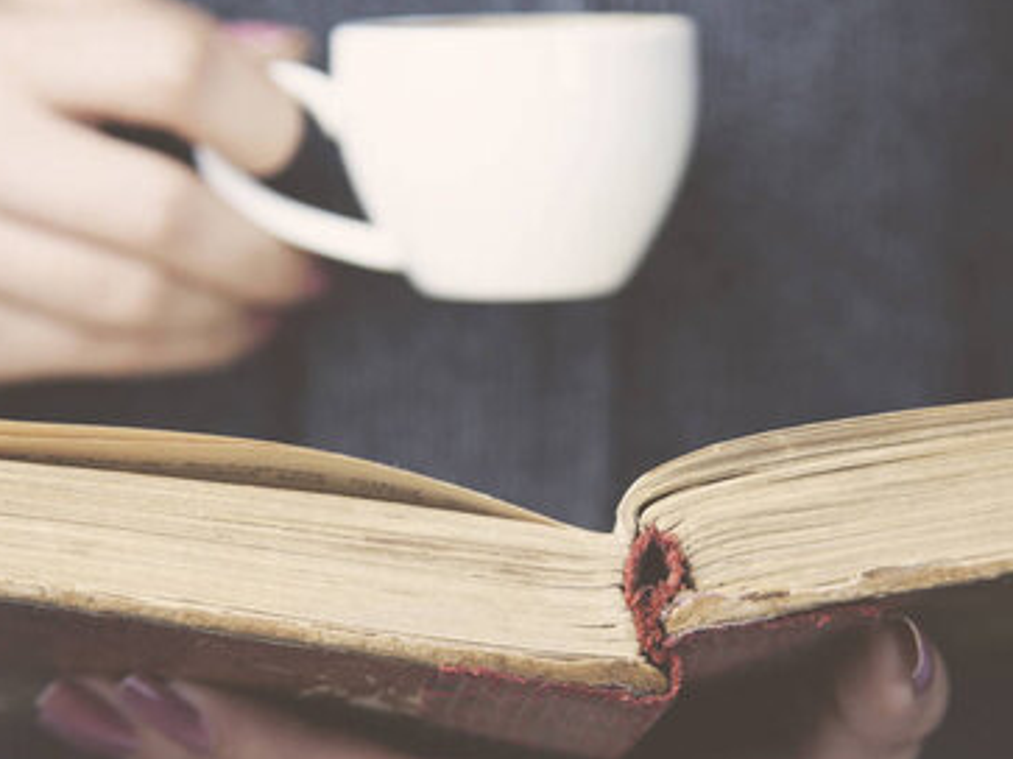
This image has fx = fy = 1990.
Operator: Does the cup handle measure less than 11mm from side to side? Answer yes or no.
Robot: no
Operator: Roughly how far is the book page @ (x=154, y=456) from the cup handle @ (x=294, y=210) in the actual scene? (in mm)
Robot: 92mm
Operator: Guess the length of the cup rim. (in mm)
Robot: 68mm
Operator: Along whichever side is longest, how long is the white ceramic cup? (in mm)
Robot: 82mm
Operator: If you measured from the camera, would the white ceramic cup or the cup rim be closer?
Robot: the white ceramic cup
